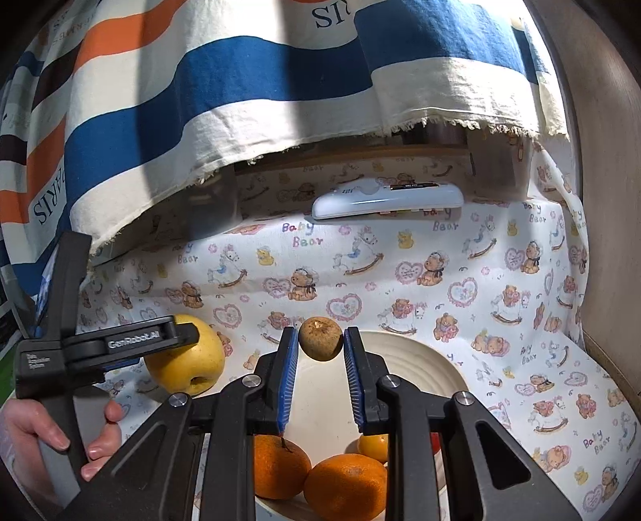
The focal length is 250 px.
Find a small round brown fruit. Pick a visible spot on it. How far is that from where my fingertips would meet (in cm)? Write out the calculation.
Where the fingertips would meet: at (322, 338), depth ≈ 12.9 cm
Small round brown fruit: at (320, 339), depth ≈ 11.6 cm
Ahead = object depth - fingertip depth = 11.6 - 12.9 = -1.3 cm
Right of the fingertips ≈ -0.1 cm
Down from the fingertips ≈ -0.3 cm
Total distance = √(ahead² + right² + down²) = √((-1.3)² + (-0.1)² + (-0.3)²) = 1.3 cm
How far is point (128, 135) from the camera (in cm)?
14.9
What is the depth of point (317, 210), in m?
0.215
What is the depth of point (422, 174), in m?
0.300
